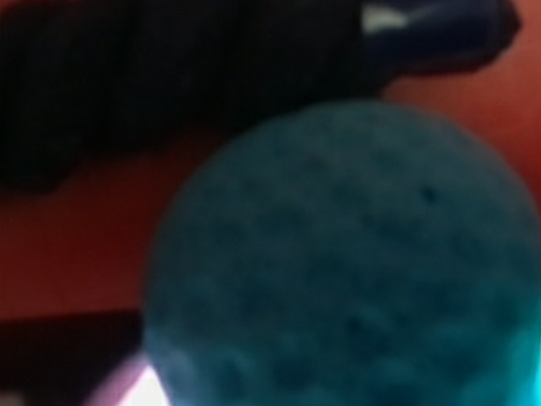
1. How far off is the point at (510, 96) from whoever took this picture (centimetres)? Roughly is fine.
7 centimetres
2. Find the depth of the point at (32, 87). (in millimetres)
64 millimetres
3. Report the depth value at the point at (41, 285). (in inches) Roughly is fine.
3 inches
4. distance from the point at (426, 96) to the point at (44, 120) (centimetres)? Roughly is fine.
4 centimetres
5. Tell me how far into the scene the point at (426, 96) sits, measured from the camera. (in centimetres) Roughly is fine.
7 centimetres
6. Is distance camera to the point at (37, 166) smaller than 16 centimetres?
yes
